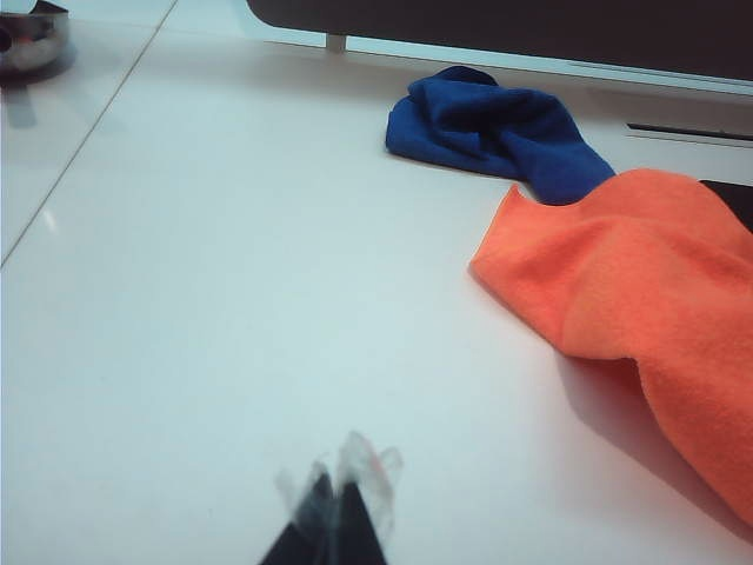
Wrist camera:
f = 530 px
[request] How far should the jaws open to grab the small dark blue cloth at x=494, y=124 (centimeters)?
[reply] Width-wise, the small dark blue cloth at x=494, y=124 comes in at 7.9 cm.
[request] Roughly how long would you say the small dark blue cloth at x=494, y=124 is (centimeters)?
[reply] The true length of the small dark blue cloth at x=494, y=124, not its pixel size, is 20.3 cm.
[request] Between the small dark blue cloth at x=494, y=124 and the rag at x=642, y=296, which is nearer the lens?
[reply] Comparing the rag at x=642, y=296 and the small dark blue cloth at x=494, y=124, the smaller distance from the camera belongs to the rag.
